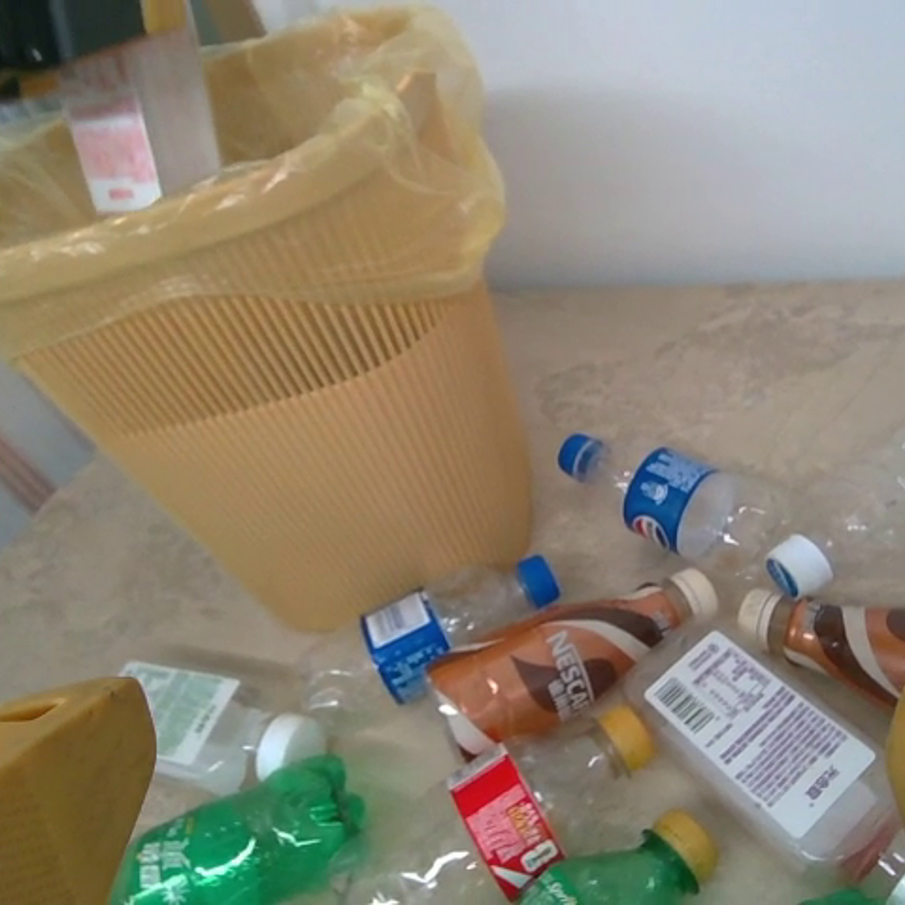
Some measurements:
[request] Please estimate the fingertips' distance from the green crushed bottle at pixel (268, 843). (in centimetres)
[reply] 32.0cm
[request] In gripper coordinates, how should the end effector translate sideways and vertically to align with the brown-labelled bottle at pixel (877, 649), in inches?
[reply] 6.5in to the right; 6.5in down
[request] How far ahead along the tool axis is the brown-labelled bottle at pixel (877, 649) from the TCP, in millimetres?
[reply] 198mm
